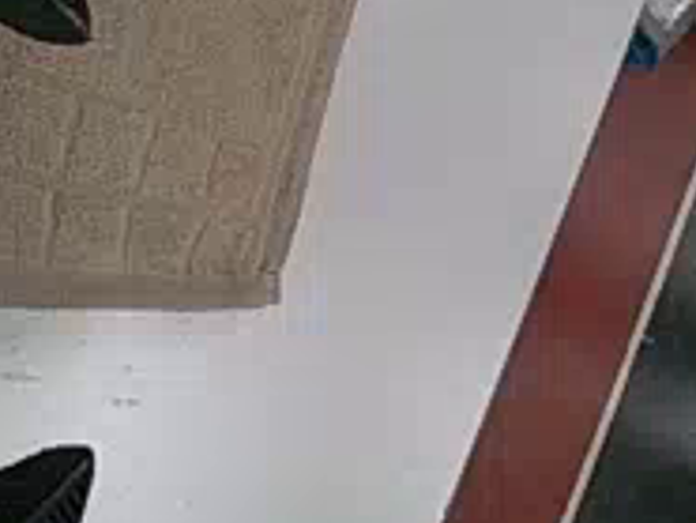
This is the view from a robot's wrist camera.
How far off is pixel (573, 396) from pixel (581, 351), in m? Between pixel (581, 351) and pixel (573, 396), the distance is 0.169 meters.
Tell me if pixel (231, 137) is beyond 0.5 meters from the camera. No
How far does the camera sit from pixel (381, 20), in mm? The depth of pixel (381, 20) is 363 millimeters.
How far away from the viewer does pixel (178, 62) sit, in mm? Seen from the camera, pixel (178, 62) lies at a depth of 281 millimeters.
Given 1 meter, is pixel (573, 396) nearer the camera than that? No
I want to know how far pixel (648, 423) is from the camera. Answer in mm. From the lens, pixel (648, 423) is about 3377 millimeters away.
